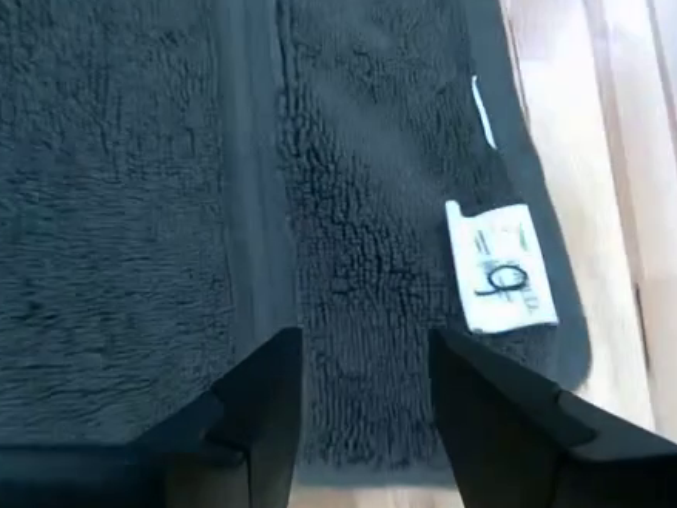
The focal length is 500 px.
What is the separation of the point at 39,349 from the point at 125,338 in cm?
2.5

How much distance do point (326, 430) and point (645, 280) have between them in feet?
0.554

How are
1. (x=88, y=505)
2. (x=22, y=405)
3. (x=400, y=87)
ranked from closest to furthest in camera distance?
(x=88, y=505) < (x=22, y=405) < (x=400, y=87)

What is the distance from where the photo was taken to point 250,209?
178 millimetres

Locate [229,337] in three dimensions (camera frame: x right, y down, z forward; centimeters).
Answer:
(-3.7, 2.8, 16.8)

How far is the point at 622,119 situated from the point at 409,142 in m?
0.120

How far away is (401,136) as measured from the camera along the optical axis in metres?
0.204

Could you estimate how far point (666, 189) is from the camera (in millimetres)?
251

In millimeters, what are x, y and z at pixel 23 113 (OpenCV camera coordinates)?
(-102, -45, 159)

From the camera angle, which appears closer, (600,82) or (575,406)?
(575,406)

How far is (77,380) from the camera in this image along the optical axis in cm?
15.1

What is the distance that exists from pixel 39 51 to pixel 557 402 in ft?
0.601

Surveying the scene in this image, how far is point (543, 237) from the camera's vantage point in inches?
8.63

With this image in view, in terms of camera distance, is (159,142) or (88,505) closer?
(88,505)

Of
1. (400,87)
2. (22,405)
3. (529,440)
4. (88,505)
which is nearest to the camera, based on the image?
(88,505)

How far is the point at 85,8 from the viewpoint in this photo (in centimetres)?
17.1

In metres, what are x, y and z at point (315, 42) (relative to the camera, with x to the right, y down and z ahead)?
(-0.009, -0.084, 0.199)

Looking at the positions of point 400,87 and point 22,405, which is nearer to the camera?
point 22,405

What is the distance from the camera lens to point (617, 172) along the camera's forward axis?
0.791ft

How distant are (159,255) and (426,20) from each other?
151 mm

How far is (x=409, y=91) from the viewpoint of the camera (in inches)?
8.25

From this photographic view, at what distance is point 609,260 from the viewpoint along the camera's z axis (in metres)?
0.231
